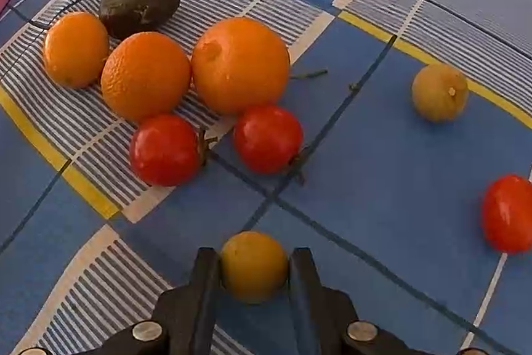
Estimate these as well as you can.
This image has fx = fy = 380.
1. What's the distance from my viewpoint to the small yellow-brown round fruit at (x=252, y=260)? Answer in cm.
That's 11.2 centimeters.
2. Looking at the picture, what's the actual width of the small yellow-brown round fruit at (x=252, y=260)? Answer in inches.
Just about 0.8 inches.
